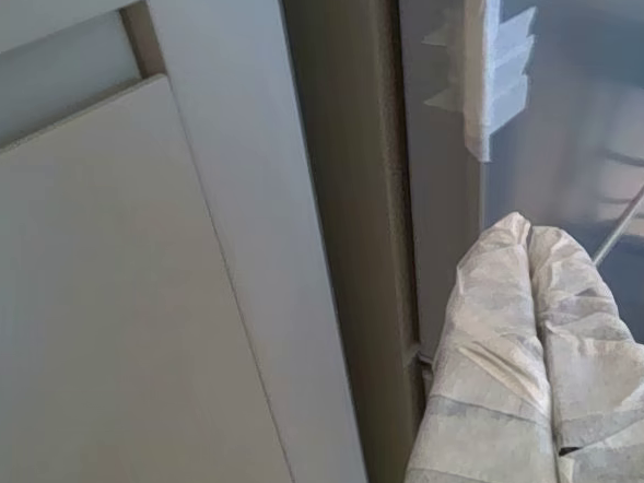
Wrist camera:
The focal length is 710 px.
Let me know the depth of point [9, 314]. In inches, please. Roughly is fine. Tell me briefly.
Measured from the camera, point [9, 314] is 12 in away.
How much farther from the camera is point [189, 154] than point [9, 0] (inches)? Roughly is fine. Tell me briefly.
Depth-wise, point [189, 154] exceeds point [9, 0] by 3 in.
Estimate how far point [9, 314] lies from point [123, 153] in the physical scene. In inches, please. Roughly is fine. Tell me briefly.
The 3D distance between point [123, 153] and point [9, 314] comes to 3 in.
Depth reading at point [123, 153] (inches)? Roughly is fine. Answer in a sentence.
The distance between the camera and point [123, 153] comes out to 12 in.
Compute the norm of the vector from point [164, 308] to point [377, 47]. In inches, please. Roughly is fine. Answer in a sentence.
The segment joining point [164, 308] and point [377, 47] has a length of 6 in.
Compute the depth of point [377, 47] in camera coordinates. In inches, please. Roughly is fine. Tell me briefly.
The z-distance from the camera to point [377, 47] is 14 in.
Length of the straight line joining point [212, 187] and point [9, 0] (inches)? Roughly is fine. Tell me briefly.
Point [212, 187] and point [9, 0] sit about 4 in from each other.
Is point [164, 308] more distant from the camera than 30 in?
No.
